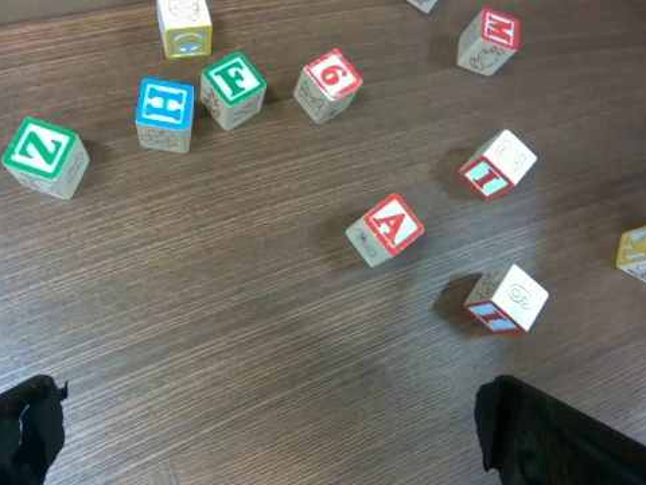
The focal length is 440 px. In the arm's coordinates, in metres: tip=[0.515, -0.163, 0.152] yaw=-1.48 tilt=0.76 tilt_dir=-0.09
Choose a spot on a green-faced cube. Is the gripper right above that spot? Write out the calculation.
Green-faced cube: pixel (233, 82)
Where the gripper would land: (227, 382)
Gap right in the picture ≈ -0.007 m
Gap up in the picture ≈ 0.173 m
Picture right, in the arm's axes = (cos(yaw), sin(yaw)) = (cos(-1.48), sin(-1.48)) = (0.091, -0.996)
Picture up, in the arm's axes = (-sin(yaw), cos(yaw)) = (0.996, 0.091)
Move = gap right · picture right + gap up · picture up = -0.007 · (0.091, -0.996) + 0.173 · (0.996, 0.091) = (0.172, 0.023) m
New position = tip + move = (0.515, -0.163) + (0.172, 0.023) = (0.687, -0.140) m
Distance to move = √(0.172² + 0.023²) = 0.174 m
Lined up (within 0.02 m)? 0.174 ≥ 0.02, so no
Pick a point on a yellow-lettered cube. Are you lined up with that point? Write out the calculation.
Yellow-lettered cube: pixel (189, 46)
Where the gripper would land: (227, 382)
Gap right in the picture ≈ -0.037 m
Gap up in the picture ≈ 0.212 m
Picture right, in the arm's axes = (cos(yaw), sin(yaw)) = (cos(-1.48), sin(-1.48)) = (0.091, -0.996)
Picture up, in the arm's axes = (-sin(yaw), cos(yaw)) = (0.996, 0.091)
Move = gap right · picture right + gap up · picture up = -0.037 · (0.091, -0.996) + 0.212 · (0.996, 0.091) = (0.208, 0.056) m
New position = tip + move = (0.515, -0.163) + (0.208, 0.056) = (0.723, -0.107) m
Distance to move = √(0.208² + 0.056²) = 0.215 m
Lined up (within 0.02 m)? 0.215 ≥ 0.02, so no
